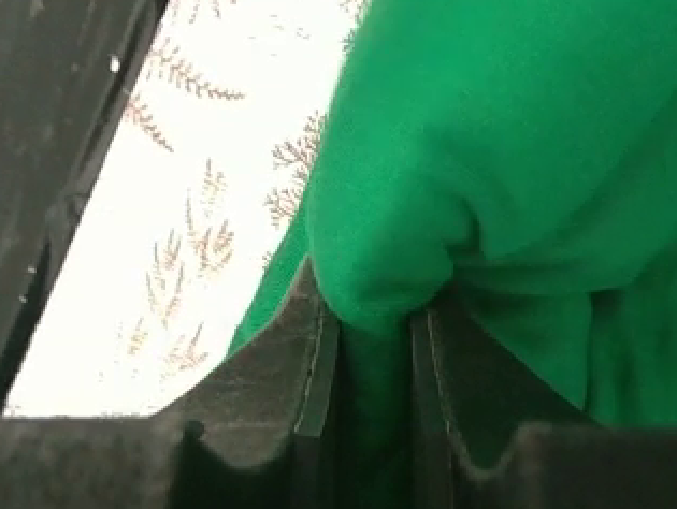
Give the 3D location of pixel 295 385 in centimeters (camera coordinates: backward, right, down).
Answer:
(-9.0, -0.4, 1.3)

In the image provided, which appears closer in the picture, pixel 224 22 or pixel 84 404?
pixel 224 22

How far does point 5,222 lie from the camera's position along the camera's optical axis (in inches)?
10.66

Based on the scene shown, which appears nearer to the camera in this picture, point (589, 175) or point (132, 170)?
point (589, 175)

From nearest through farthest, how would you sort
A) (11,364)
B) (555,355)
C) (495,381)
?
(495,381), (555,355), (11,364)

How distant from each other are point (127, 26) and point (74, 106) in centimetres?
3.1

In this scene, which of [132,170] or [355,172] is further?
[132,170]

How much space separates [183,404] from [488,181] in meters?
0.05

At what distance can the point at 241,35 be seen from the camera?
206mm

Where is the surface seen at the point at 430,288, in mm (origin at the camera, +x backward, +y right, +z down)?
(-118, 13, 5)

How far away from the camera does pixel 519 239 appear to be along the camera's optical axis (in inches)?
4.75

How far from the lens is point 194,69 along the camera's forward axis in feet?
0.71

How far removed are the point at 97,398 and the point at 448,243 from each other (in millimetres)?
159

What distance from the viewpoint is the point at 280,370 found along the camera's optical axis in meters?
0.09

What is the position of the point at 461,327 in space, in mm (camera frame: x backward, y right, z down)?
(-108, 16, 9)

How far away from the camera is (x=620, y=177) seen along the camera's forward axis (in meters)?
0.12

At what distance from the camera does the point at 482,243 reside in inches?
4.69

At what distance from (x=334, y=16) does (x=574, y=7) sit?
91 mm

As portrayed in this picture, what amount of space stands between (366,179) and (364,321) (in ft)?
0.06

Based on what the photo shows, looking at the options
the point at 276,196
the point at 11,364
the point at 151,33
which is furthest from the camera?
the point at 11,364

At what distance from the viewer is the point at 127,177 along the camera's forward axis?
234mm

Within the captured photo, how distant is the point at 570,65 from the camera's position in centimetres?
11.0

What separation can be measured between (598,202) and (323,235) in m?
0.04
